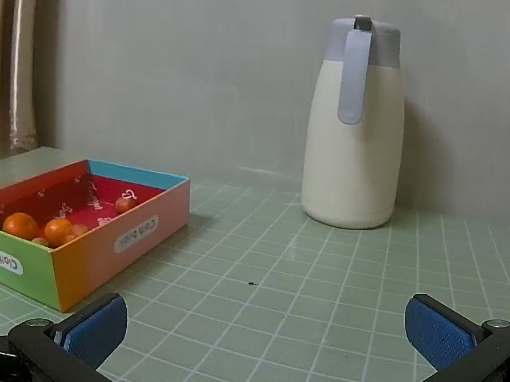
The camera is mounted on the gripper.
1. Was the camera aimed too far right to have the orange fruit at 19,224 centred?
yes
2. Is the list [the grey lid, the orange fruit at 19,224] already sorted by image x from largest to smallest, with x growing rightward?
yes
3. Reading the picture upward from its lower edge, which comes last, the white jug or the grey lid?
the grey lid
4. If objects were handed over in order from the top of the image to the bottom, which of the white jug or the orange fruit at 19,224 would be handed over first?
the white jug
